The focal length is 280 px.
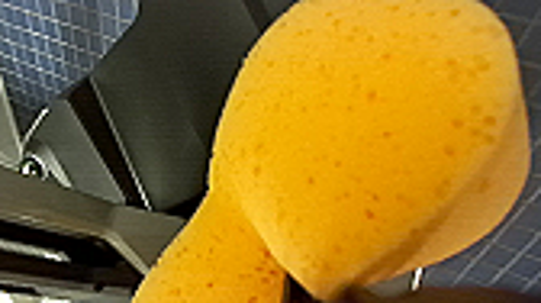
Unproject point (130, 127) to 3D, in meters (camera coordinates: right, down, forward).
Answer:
(-0.192, -0.039, 0.407)

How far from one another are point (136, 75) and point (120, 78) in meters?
0.04

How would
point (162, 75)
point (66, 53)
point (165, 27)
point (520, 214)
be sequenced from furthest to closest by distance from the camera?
point (66, 53), point (520, 214), point (162, 75), point (165, 27)

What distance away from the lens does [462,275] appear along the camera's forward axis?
0.60 m

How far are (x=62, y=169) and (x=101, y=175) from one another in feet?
0.34

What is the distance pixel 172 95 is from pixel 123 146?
5.69 inches

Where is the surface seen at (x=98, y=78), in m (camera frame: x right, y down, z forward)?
(-0.249, -0.113, 0.423)

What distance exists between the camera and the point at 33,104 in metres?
0.91

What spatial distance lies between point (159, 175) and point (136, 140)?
6.2 cm

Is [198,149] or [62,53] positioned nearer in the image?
[198,149]

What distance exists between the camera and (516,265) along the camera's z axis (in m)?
0.55

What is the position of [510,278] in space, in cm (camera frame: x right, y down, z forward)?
(49.9, 25.1, 56.1)

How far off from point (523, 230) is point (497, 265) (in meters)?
0.10

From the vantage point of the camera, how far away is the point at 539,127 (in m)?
0.40

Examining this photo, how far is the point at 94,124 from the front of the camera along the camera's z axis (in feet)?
1.37

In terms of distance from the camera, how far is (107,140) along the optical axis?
423 millimetres

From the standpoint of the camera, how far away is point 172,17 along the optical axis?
266mm

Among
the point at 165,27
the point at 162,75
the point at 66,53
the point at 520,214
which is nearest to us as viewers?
the point at 165,27

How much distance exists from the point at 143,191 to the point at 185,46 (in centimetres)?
25.5

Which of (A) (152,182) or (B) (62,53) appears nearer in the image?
(A) (152,182)

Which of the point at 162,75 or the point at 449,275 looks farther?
the point at 449,275

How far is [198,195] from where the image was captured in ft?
1.24

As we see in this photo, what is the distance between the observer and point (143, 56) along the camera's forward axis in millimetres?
356
